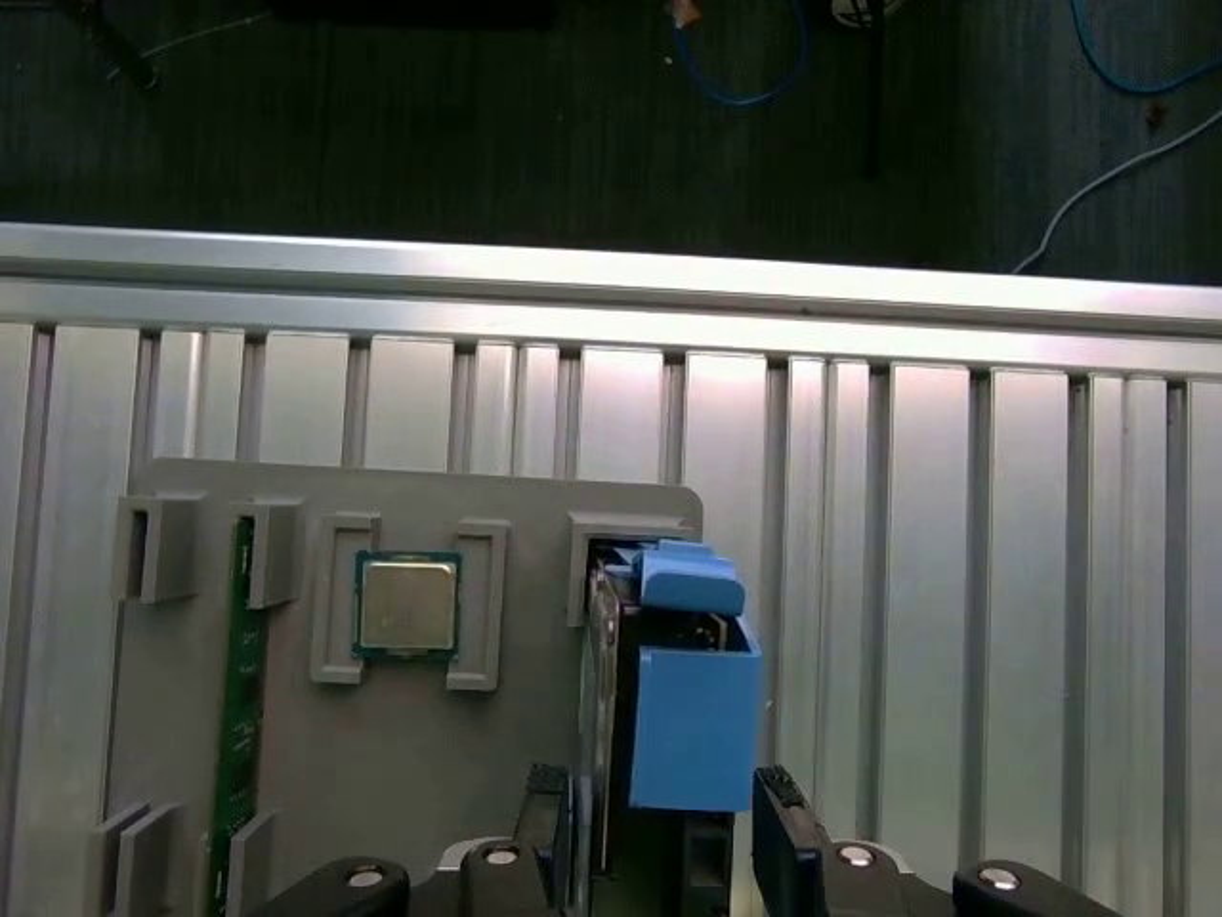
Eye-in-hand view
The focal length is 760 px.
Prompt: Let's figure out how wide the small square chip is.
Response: 1.4 inches

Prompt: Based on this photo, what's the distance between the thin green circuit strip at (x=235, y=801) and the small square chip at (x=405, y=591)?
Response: 3.5 inches

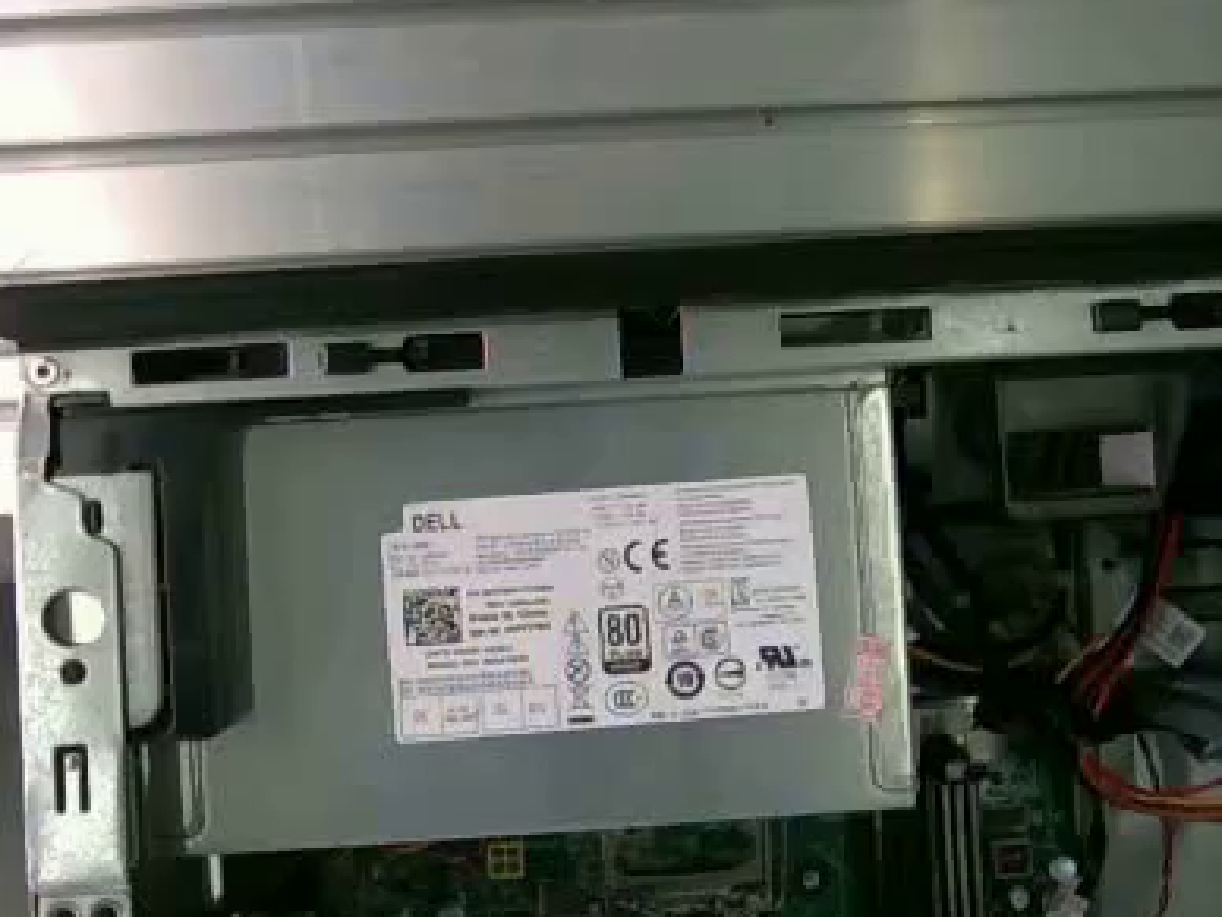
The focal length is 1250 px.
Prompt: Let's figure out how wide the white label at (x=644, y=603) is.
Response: 1.6 inches

